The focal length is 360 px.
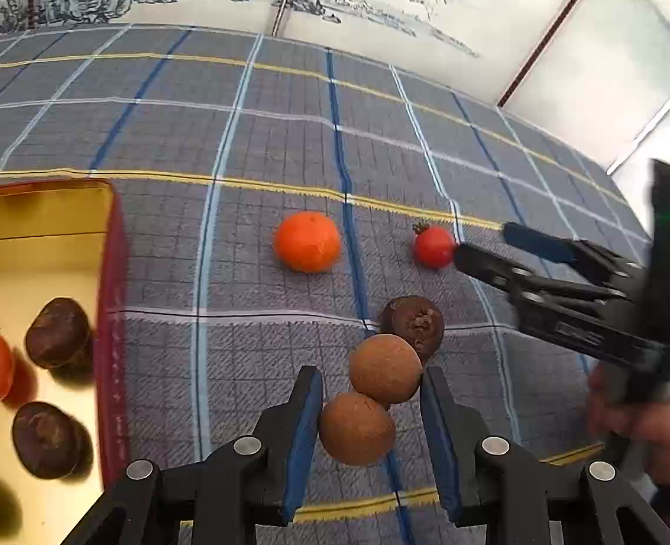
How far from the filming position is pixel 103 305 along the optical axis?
0.445 ft

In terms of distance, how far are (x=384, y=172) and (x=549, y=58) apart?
1.935 feet

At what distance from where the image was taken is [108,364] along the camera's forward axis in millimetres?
133

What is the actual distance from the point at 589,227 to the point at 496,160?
6.94 inches

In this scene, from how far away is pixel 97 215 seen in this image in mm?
186

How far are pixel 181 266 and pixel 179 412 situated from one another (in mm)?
89

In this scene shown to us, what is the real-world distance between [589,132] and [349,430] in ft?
3.247

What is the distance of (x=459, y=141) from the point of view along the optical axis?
421 mm

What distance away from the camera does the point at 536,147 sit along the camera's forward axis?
52.4 cm

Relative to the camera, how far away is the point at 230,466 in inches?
2.73

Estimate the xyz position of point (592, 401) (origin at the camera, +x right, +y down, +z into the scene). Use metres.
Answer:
(0.170, 0.086, 0.187)

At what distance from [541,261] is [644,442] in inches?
8.58

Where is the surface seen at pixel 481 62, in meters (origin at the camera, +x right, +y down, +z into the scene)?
(0.283, -0.426, 0.600)

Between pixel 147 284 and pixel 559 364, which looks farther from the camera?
pixel 559 364

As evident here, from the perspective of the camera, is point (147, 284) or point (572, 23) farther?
point (572, 23)

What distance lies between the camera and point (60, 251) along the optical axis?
0.187 m

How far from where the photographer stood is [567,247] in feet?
0.736

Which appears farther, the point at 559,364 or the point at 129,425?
the point at 559,364

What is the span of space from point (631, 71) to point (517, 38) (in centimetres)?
34.8

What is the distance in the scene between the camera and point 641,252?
478 millimetres

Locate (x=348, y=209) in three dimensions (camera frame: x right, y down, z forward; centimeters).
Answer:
(1.0, -4.9, 28.2)

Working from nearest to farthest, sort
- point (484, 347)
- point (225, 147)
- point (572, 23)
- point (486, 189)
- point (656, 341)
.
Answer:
point (656, 341) < point (484, 347) < point (225, 147) < point (486, 189) < point (572, 23)

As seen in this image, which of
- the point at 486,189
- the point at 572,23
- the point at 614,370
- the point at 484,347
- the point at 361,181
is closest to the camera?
the point at 614,370
